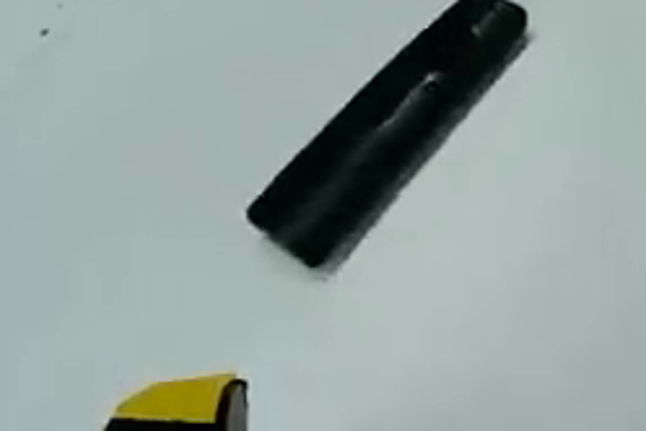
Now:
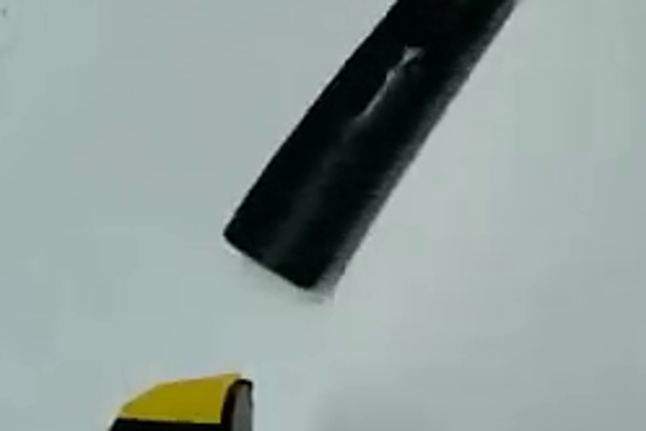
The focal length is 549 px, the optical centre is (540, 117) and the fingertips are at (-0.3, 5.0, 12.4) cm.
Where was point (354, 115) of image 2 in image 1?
[375, 125]
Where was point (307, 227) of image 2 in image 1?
[324, 216]
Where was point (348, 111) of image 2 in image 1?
[370, 122]
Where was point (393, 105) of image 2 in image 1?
[411, 119]
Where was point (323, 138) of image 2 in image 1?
[345, 143]
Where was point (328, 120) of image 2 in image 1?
[351, 128]
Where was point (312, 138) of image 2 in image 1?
[335, 142]
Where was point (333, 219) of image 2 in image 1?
[348, 210]
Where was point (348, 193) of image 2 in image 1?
[363, 189]
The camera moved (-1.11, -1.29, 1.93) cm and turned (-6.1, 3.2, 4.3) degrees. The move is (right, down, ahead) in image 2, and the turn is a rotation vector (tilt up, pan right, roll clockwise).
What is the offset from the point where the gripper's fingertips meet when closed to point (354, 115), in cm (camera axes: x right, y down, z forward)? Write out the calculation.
Match in image 1: (375, 125)
Lens distortion: small
With the camera's turn undone = (375, 125) rotated by (6.1, -3.2, -4.3) degrees = (339, 80)
Disparity in y = 80 - 115 = -35 px
Pixels from centre = 80 - 117 = -37 px
Depth = (focal length * move down - pixels from centre * move ahead) / disparity = (549 * (-1.29) - (-37) * 1.93) / (-35) = (-708.21 - (-71.41)) / (-35) = -636.8 / (-35) = 18.2 cm
Right of the camera ~ -6.4 cm
Down from the camera ~ -0.1 cm
From the fingertips = (right, down, depth) - fingertips = (-6.4, -0.1, 18.2) - (-0.3, 5.0, 12.4) = (-6.1, -5.1, 5.8) cm
Between the fingers? no
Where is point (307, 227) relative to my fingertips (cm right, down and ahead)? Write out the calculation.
Match in image 1: (324, 216)
Lens distortion: significant, but it mostly cancels in the depth
With the camera's turn undone = (324, 216) rotated by (6.1, -3.2, -4.3) degrees = (297, 175)
Disparity in y = 175 - 227 = -52 px
Pixels from centre = 175 - 117 = 58 px
Depth = (focal length * move down - pixels from centre * move ahead) / disparity = (549 * (-1.29) - 58 * 1.93) / (-52) = (-708.21 - 111.94) / (-52) = -820.15 / (-52) = 15.8 cm
Right of the camera ~ -7.3 cm
Down from the camera ~ 3.4 cm
From the fingertips = (right, down, depth) - fingertips = (-7.3, 3.4, 15.8) - (-0.3, 5.0, 12.4) = (-7.0, -1.6, 3.4) cm
Between the fingers? no
